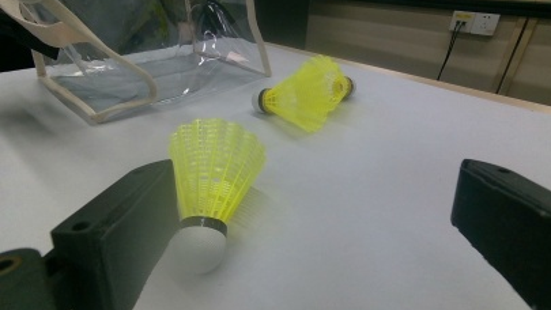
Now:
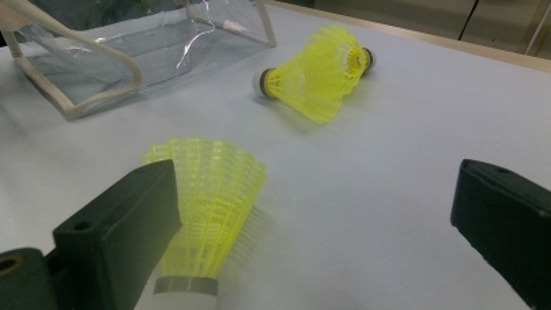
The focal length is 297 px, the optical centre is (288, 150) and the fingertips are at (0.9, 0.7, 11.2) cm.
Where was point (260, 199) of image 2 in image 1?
[258, 182]
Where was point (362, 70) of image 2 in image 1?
[344, 94]
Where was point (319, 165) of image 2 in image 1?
[308, 161]
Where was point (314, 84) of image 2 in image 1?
[304, 102]
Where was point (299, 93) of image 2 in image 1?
[292, 108]
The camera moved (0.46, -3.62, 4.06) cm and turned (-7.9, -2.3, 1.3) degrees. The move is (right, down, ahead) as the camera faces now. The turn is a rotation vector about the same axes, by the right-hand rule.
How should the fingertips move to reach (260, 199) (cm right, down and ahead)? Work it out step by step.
In image 1: (258, 182)
Lens distortion: small
With the camera's turn undone = (258, 182) rotated by (7.9, 2.3, -1.3) degrees = (270, 141)
Parallax in y = 141 - 199 = -58 px
Pixels from centre = 141 - 150 = -9 px
Depth = (focal length * move down - pixels from centre * move ahead) / parallax = (297 * (-3.62) - (-9) * 4.06) / (-58) = (-1075.14 - (-36.54)) / (-58) = -1038.6 / (-58) = 17.9 cm
Right of the camera = (x - centre x) * depth / focal length = (260 - 288) * 17.9 / 297 = -1.7 cm
Down from the camera = (y - centre y) * depth / focal length = (199 - 150) * 17.9 / 297 = 3.0 cm
Offset = (right, down, depth) - fingertips = (-1.7, 3.0, 17.9) - (0.9, 0.7, 11.2) = (-2.6, 2.3, 6.7) cm
Would closing now pinch that exact spot? no
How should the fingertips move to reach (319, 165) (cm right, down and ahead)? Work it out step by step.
In image 1: (308, 161)
Lens distortion: small
With the camera's turn undone = (308, 161) rotated by (7.9, 2.3, -1.3) degrees = (320, 119)
Parallax in y = 119 - 165 = -46 px
Pixels from centre = 119 - 150 = -31 px
Depth = (focal length * move down - pixels from centre * move ahead) / parallax = (297 * (-3.62) - (-31) * 4.06) / (-46) = (-1075.14 - (-125.86)) / (-46) = -949.28 / (-46) = 20.6 cm
Right of the camera = (x - centre x) * depth / focal length = (319 - 288) * 20.6 / 297 = 2.2 cm
Down from the camera = (y - centre y) * depth / focal length = (165 - 150) * 20.6 / 297 = 1.0 cm
Offset = (right, down, depth) - fingertips = (2.2, 1.0, 20.6) - (0.9, 0.7, 11.2) = (1.3, 0.3, 9.4) cm
Would closing now pinch that exact spot? no
